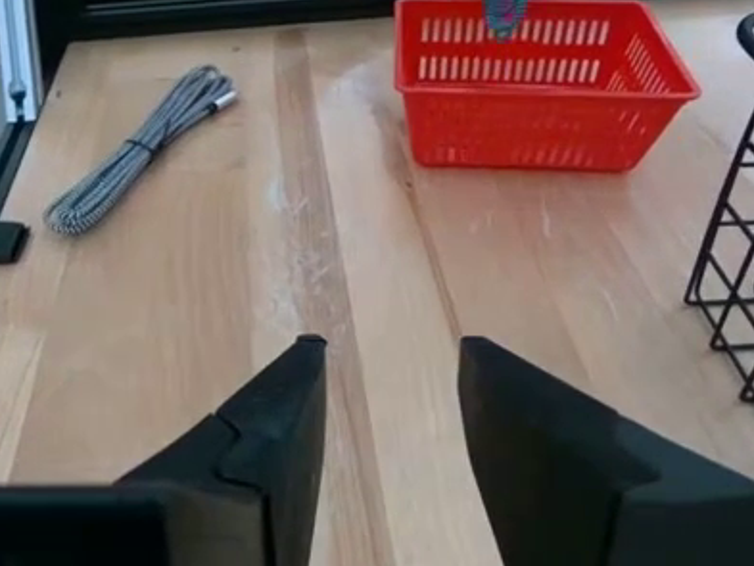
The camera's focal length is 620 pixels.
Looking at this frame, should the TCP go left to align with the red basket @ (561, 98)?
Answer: no
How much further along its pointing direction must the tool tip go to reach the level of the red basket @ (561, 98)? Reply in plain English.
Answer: Estimated 9.0 inches.
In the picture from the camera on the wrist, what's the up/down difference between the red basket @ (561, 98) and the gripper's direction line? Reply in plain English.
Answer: 0.8 inches up in the tool frame.
